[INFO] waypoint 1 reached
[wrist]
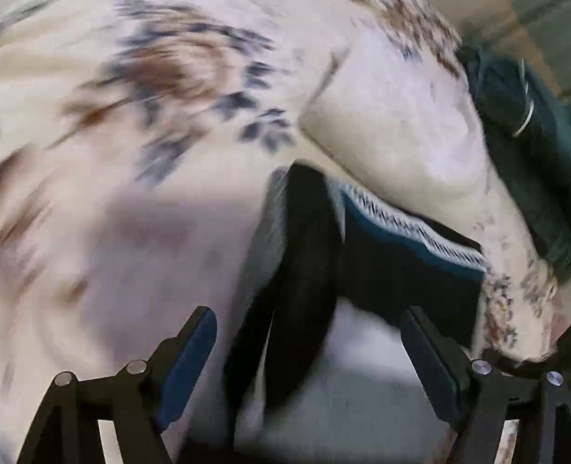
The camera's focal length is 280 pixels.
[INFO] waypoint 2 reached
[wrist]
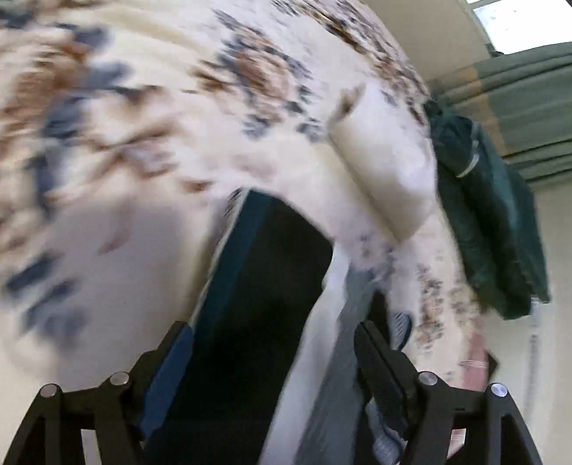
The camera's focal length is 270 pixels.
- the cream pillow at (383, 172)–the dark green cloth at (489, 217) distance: 21.4 inches
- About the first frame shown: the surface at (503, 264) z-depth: 16.1 inches
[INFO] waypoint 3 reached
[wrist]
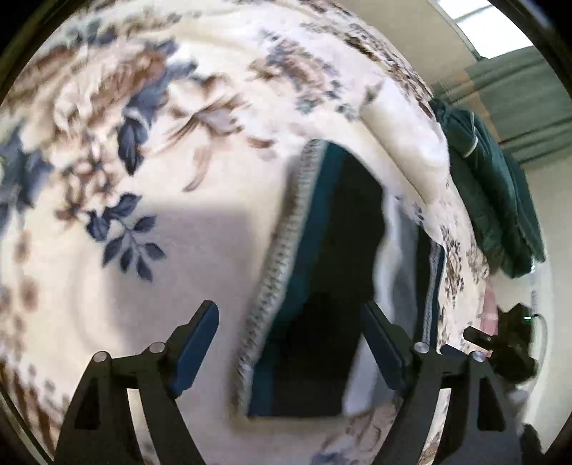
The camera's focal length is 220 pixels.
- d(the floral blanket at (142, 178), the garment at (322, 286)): 7.2 inches
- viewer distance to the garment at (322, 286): 7.2 inches
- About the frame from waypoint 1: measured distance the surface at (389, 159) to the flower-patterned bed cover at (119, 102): 10.0 inches
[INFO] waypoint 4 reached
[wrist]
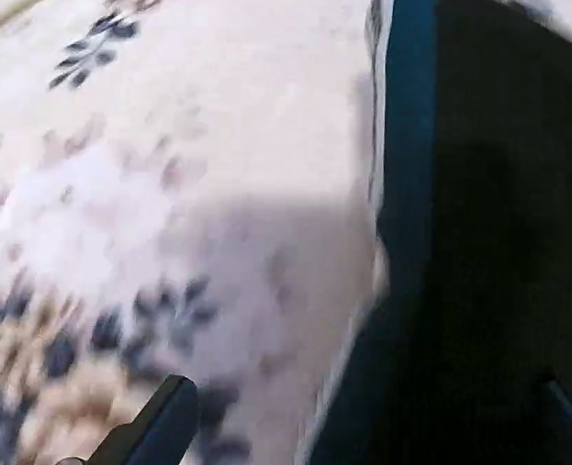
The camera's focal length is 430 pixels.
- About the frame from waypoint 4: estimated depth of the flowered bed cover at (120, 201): 8.2 inches
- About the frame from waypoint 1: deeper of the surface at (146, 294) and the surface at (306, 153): the surface at (306, 153)
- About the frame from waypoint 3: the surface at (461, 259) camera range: 20.3 inches
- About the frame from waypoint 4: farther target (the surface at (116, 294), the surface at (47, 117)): the surface at (47, 117)
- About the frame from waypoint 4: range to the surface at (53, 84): 9.6 inches
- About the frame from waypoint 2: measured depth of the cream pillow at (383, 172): 16.9 inches
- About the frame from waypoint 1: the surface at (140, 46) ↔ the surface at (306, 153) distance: 7.7 inches
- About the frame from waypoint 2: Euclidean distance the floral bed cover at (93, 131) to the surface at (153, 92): 3.0 inches
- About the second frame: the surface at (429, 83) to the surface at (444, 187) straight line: 37.1 inches
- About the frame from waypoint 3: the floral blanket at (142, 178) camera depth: 6.2 inches
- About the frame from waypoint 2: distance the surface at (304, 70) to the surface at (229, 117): 8.2 inches
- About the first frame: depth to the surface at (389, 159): 10.3 inches
